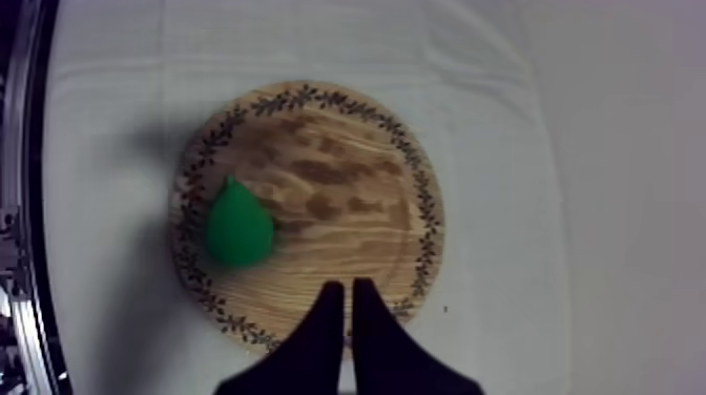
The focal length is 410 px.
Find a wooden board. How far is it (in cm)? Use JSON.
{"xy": [307, 142], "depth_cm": 43.0}
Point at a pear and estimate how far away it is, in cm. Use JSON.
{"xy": [239, 225], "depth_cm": 34.3}
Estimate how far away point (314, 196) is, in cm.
42.7
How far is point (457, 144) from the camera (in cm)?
50.8
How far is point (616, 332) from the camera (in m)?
0.507
